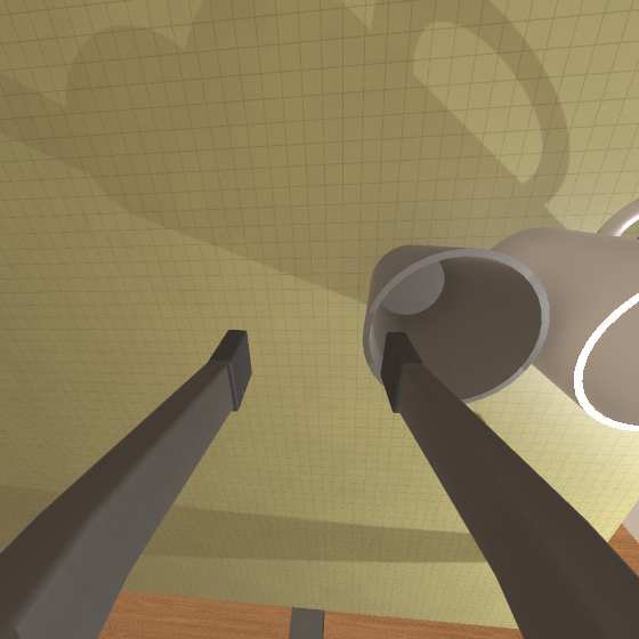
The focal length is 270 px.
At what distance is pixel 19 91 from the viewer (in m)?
0.167

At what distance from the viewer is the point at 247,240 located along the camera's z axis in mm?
194

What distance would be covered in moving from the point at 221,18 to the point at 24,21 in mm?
117

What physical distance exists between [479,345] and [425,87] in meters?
0.149

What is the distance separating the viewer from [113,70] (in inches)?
6.24

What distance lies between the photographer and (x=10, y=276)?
222 mm

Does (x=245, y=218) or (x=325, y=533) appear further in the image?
(x=325, y=533)

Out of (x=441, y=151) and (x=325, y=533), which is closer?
(x=441, y=151)

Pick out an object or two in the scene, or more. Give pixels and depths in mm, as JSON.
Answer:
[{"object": "mug", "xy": [584, 308], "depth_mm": 106}, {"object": "cup", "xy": [458, 315], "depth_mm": 170}]

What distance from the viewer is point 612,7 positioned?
132mm

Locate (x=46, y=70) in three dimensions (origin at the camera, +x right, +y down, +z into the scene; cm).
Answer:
(-16.6, -15.2, 16.1)

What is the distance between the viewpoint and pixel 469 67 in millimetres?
145

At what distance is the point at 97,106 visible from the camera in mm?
167

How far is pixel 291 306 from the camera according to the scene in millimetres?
213

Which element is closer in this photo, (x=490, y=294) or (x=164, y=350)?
(x=490, y=294)

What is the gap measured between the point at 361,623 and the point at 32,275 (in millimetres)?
2744

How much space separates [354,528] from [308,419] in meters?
0.185

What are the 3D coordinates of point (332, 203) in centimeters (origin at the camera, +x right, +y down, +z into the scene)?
(0.9, -7.8, 17.9)
